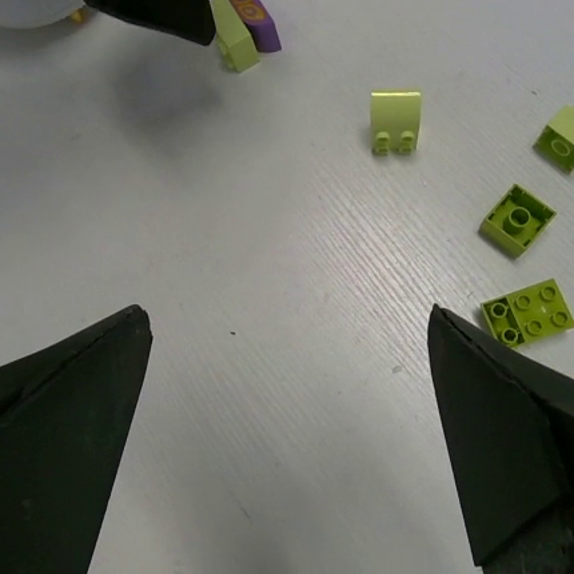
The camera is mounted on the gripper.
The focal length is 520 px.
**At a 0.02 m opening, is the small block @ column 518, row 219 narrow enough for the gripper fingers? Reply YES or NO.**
NO

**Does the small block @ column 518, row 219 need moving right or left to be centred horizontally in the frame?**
Left

